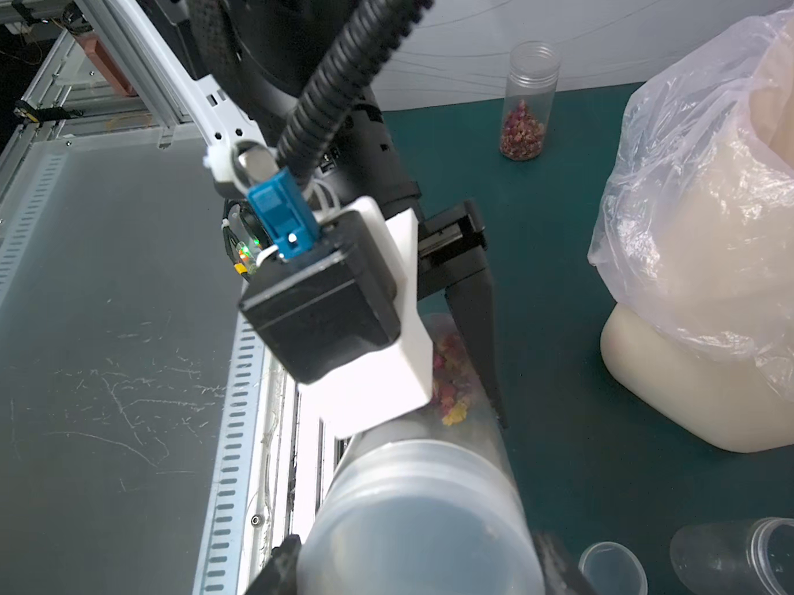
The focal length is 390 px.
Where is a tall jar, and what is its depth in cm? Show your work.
Pixel: (534, 59)
Endpoints: (505, 98), (551, 104)
Apparent size = sqrt((551 - 505)^2 + (104 - 98)^2) = 46 px
True size: about 6.2 cm
Distance from the camera = focal length * true size / apparent size = 390 * 6.2 / 46 = 52.6 cm
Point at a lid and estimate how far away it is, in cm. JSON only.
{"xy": [611, 567], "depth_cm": 35.3}
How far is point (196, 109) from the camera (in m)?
0.230
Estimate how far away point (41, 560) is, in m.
0.385
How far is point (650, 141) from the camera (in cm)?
25.4
